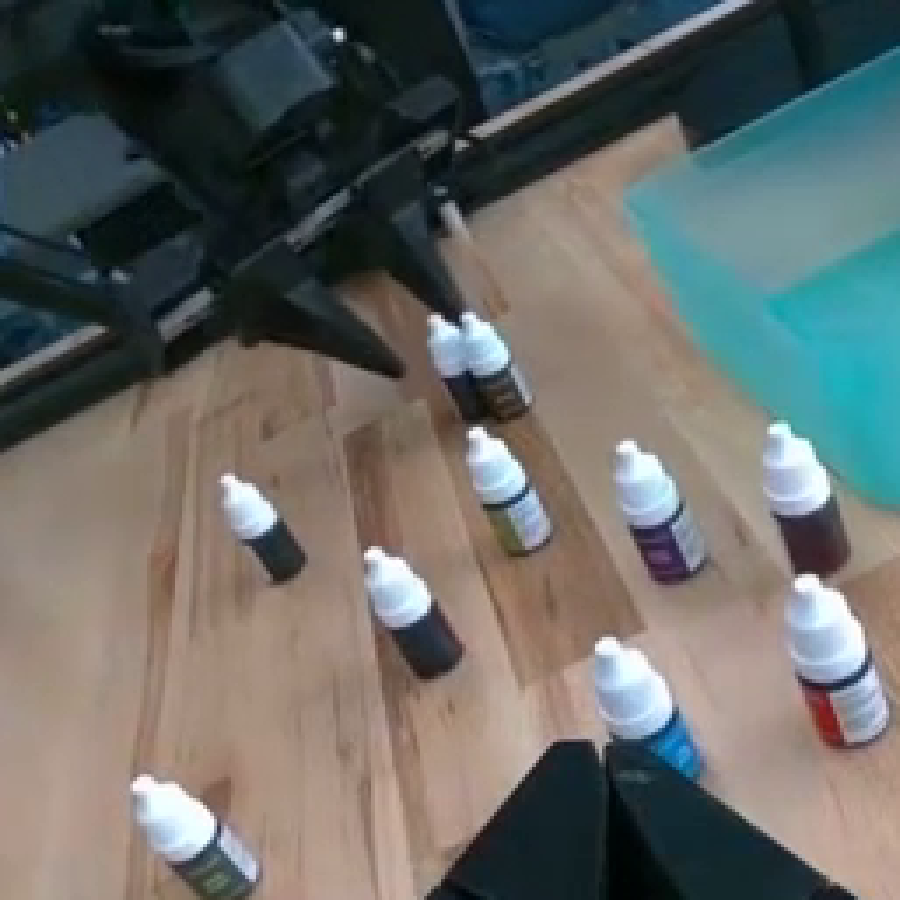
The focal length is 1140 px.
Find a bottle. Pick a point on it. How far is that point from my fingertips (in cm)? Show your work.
Where the fingertips would meet: pixel (612, 785), depth ≈ 10.9 cm
Bottle: pixel (660, 520), depth ≈ 35.0 cm
Forward = object depth - fingertip depth = 35.0 - 10.9 = 24.1 cm
Right of the fingertips ≈ 3.8 cm
Down from the fingertips ≈ -4.1 cm
Total distance = sqrt(forward^2 + right^2 + down^2) = sqrt(24.1^2 + 3.8^2 + (-4.1)^2) = 24.7 cm
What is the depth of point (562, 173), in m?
0.712
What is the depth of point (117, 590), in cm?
52.7
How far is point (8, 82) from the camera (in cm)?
43.3
